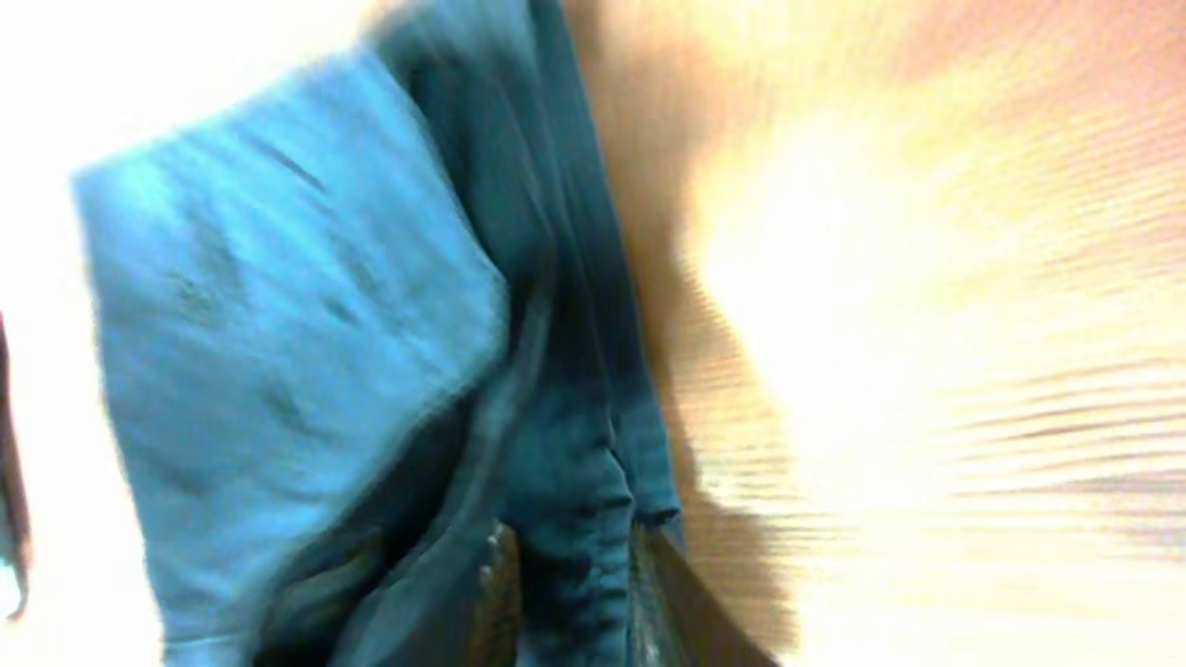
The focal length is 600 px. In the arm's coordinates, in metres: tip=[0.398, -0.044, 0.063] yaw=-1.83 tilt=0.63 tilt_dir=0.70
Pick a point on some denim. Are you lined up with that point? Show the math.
Denim: pixel (377, 377)
Spot straight below the gripper: (738, 439)
Error right in the picture ≈ -0.128 m
Error up in the picture ≈ 0.008 m
Picture right, in the arm's axes = (cos(yaw), sin(yaw)) = (cos(-1.83), sin(-1.83)) = (-0.256, -0.967)
Picture up, in the arm's axes = (-sin(yaw), cos(yaw)) = (0.967, -0.256)
Move = error right * picture right + error up * picture up = -0.128 * (-0.256, -0.967) + 0.008 * (0.967, -0.256) = (0.041, 0.122) m
Target = tip + move = (0.398, -0.044) + (0.041, 0.122) = (0.439, 0.078) m
Length of the move = sqrt(0.041^2 + 0.122^2) = 0.129 m
Lined up (within 0.02 m)? 0.129 >= 0.02, so no
